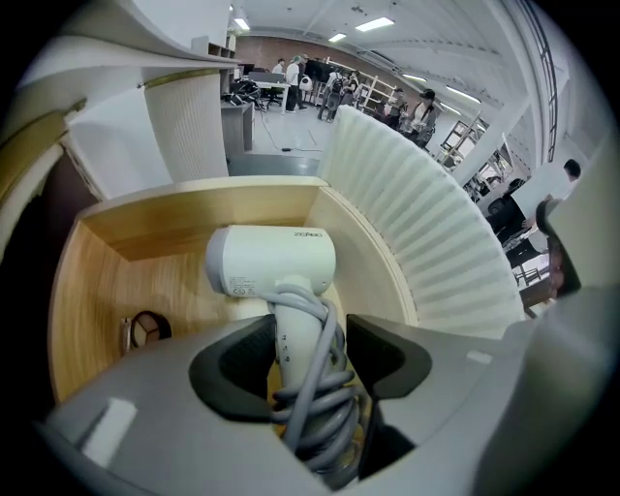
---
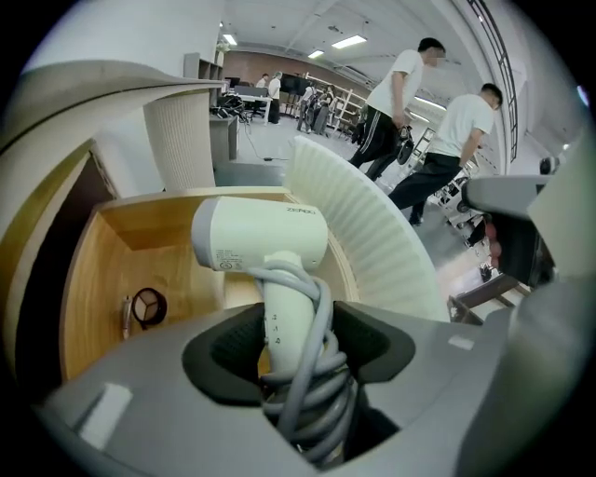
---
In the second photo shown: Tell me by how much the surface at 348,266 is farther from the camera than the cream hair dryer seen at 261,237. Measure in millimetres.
48 mm
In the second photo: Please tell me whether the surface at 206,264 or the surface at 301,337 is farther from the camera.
the surface at 206,264
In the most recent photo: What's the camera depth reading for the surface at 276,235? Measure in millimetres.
101 mm
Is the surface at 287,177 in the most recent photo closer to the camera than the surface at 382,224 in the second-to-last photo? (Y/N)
N
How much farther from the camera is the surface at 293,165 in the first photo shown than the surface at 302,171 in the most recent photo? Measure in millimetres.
1118 mm
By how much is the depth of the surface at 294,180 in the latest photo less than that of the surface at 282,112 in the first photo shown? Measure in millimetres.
2908 mm
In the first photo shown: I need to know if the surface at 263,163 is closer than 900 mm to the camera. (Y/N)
N
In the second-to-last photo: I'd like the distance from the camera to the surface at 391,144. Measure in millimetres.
85 mm
